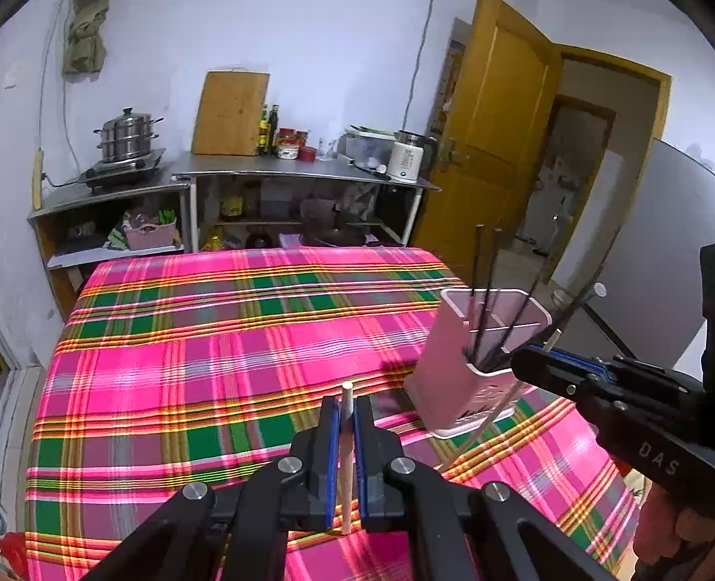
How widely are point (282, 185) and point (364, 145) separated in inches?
17.86

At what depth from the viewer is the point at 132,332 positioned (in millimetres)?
336

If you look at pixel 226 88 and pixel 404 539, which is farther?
pixel 226 88

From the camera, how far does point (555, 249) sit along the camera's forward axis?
338.0 cm

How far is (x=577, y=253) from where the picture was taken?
96.27 inches

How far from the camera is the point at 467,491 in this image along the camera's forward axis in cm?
6.6

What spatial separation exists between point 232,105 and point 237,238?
0.72m

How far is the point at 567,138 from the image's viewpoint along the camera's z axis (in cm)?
258.5

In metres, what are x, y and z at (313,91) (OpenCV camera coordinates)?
(-0.214, -1.038, 1.334)

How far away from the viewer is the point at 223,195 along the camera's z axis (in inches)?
52.70

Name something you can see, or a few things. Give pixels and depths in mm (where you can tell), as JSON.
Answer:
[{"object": "light wooden chopstick", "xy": [347, 456]}, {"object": "yellow door", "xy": [491, 142], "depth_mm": 1473}]

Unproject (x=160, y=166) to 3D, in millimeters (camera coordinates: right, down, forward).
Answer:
(-847, -572, 1063)

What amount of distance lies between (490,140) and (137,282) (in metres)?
1.74

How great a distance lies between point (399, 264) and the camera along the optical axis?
2.181 ft

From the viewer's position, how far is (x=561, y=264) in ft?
8.62

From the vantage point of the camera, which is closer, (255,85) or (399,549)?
(399,549)

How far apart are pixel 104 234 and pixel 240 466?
1.27 m

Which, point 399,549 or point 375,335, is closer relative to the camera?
point 399,549
